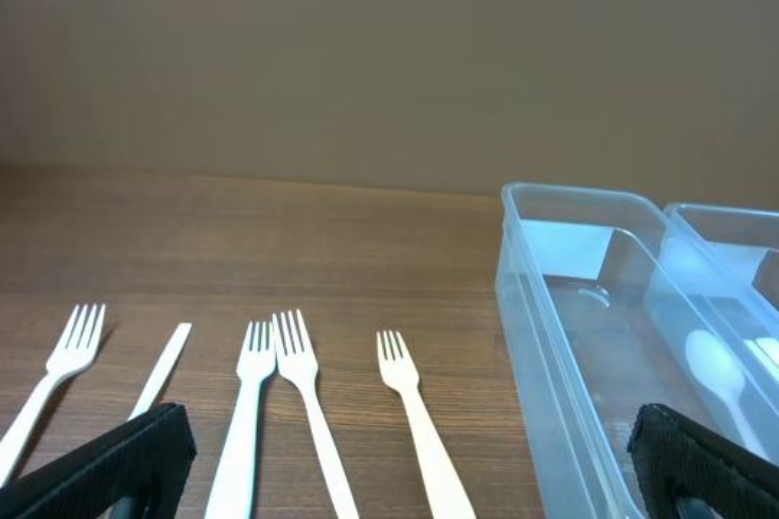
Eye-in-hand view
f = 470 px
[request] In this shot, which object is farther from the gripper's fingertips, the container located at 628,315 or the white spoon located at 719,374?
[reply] the container
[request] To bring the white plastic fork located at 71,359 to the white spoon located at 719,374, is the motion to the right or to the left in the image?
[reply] right
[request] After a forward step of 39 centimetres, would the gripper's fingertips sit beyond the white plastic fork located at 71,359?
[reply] yes
